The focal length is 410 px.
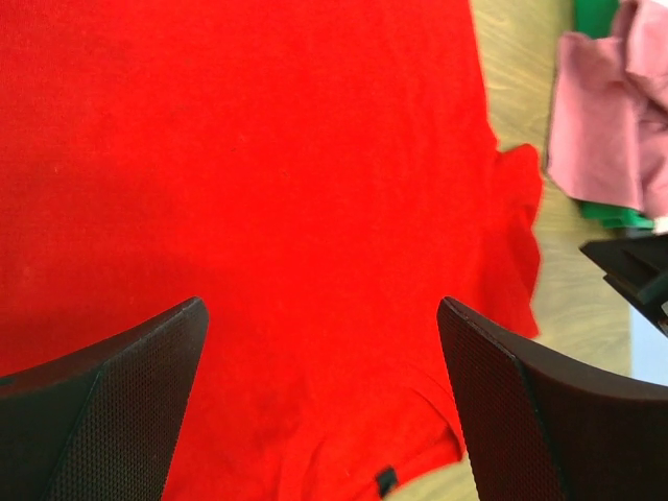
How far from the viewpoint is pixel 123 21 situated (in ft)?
0.659

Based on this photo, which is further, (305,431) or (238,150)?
(305,431)

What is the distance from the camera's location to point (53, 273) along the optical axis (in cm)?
18.1

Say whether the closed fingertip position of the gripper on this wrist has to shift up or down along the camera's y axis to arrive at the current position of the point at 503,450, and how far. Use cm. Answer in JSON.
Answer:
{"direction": "down", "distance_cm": 2.5}

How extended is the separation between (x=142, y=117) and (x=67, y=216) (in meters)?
0.061

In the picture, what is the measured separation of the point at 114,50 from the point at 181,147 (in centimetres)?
5.4

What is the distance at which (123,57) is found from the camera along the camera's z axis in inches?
7.89

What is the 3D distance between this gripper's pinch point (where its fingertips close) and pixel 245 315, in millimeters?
100

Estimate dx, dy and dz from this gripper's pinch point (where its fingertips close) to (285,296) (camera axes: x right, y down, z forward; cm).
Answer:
(-2.5, 0.7, 10.3)

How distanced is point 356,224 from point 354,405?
12.6 cm

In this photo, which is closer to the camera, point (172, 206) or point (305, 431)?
point (172, 206)

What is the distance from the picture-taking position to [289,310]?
0.834 feet

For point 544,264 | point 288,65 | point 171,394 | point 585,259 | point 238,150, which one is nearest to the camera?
point 171,394

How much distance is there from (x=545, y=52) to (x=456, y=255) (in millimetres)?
307

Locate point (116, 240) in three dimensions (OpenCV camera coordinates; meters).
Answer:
(-0.107, -0.007, 0.196)

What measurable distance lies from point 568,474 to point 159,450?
0.099 meters

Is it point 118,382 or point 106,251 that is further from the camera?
point 106,251

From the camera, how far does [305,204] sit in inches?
10.39

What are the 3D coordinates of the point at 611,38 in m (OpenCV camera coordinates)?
(0.314, -0.249, 0.463)

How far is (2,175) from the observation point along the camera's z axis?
17.1cm

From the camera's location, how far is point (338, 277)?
10.97 inches

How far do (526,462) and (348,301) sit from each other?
0.205 meters

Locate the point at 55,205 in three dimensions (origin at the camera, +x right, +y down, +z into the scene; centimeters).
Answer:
(-12.7, -2.3, 18.2)

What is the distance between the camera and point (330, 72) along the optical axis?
0.279m

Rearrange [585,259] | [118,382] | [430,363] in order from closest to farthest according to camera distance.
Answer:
[118,382] < [430,363] < [585,259]

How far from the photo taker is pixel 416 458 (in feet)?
1.056

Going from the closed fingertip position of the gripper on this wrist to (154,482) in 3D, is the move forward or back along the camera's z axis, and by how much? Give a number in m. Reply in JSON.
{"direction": "back", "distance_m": 0.041}
